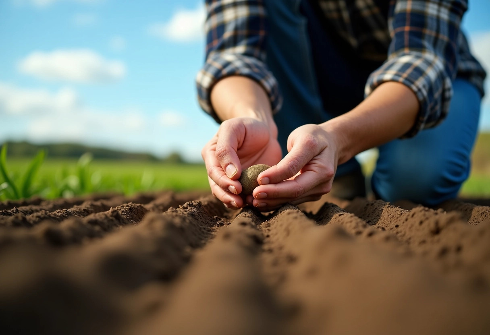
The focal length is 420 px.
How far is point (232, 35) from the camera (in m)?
0.815
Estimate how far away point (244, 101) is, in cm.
68.4
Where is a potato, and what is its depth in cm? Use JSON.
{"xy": [251, 178], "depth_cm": 56.0}
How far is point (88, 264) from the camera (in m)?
0.321
